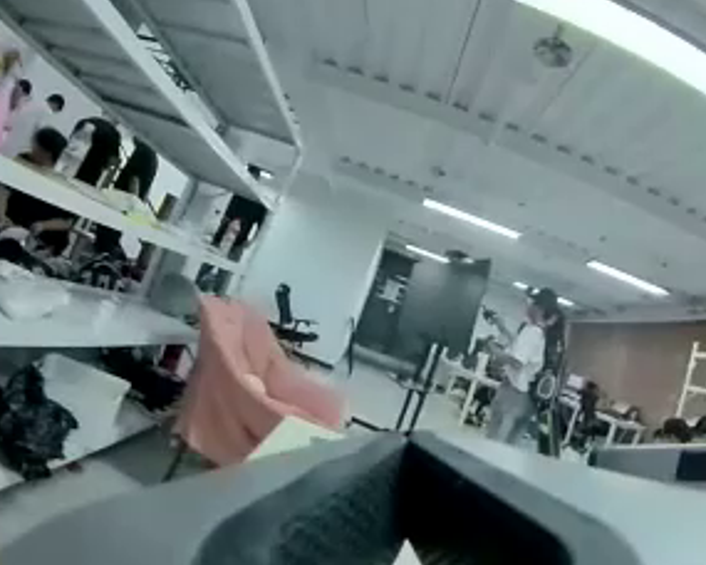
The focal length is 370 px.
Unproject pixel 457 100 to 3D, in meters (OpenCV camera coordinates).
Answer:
(0.827, -1.483, 2.703)

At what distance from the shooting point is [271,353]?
6.150 feet

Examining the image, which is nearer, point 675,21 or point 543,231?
point 675,21

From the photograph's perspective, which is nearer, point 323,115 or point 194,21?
point 194,21

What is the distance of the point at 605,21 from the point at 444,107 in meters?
1.727

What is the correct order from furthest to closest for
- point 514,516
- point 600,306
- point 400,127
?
point 600,306, point 400,127, point 514,516

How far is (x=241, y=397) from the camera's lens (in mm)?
1311

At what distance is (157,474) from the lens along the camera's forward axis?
1519 millimetres

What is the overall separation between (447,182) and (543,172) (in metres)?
1.331

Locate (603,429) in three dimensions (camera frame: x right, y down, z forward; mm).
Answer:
(3453, 2179, 4393)

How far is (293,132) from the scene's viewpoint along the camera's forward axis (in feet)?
6.678

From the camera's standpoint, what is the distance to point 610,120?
2.089m

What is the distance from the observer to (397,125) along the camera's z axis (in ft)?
11.346

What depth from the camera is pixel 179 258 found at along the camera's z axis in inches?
89.07

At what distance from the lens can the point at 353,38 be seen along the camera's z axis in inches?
96.06

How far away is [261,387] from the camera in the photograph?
5.651 ft

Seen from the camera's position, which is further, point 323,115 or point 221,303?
point 323,115

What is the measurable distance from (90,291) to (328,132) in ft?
10.755

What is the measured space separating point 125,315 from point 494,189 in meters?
3.764

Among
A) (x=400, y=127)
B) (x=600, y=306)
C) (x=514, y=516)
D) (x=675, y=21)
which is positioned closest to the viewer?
(x=514, y=516)

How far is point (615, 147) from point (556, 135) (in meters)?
0.489

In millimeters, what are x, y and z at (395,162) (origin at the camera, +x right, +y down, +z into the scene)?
(499, -1470, 4336)

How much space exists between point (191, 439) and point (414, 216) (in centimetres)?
415.2
